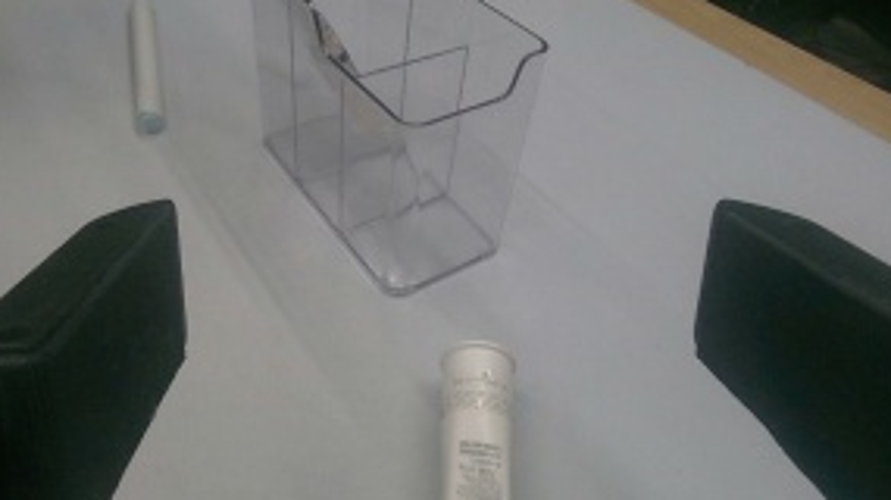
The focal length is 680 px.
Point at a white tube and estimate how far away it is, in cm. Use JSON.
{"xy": [476, 360], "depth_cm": 22.8}
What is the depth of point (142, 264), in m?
0.08
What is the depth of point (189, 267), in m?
0.29
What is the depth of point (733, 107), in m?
0.40
